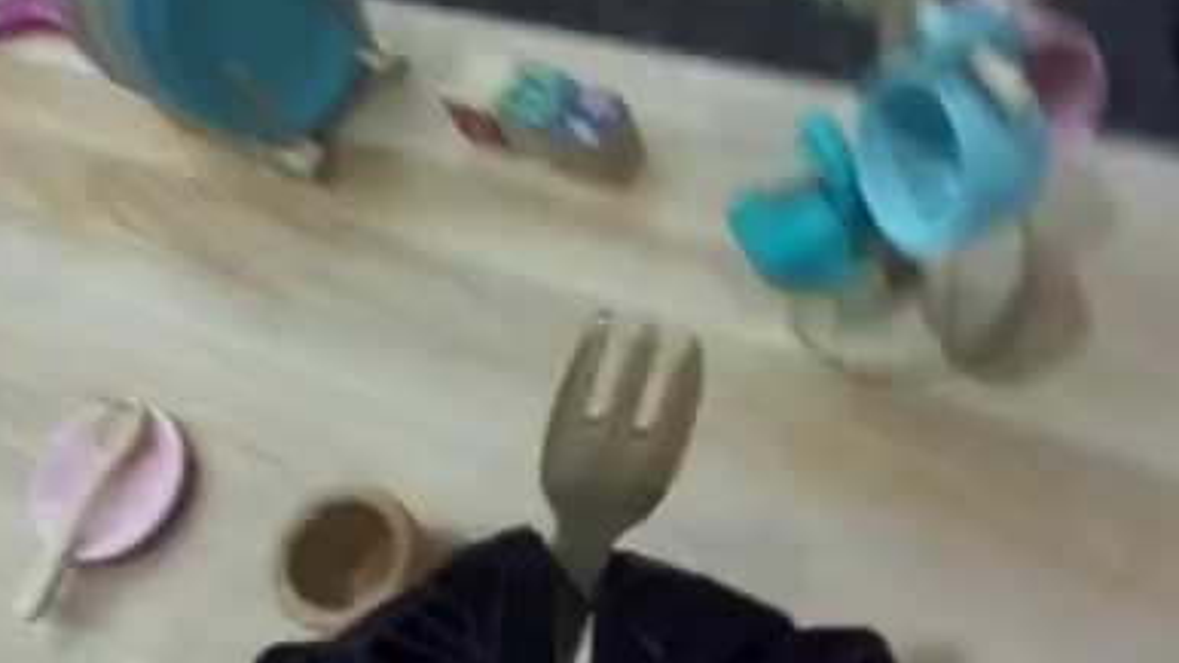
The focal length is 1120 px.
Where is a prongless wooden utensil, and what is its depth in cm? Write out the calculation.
Pixel: (126, 423)
Edge pixels: (27, 617), (135, 401)
Size in the image = sqrt((135 - 27)**2 + (617 - 401)**2) = 241 px
True size ~ 10.8 cm
Depth = focal length * true size / size in the image = 1120 * 10.8 / 241 = 50.2 cm
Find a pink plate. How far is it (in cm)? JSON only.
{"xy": [132, 511], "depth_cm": 50.9}
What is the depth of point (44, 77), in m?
0.653
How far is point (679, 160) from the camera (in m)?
0.514
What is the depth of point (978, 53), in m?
0.301
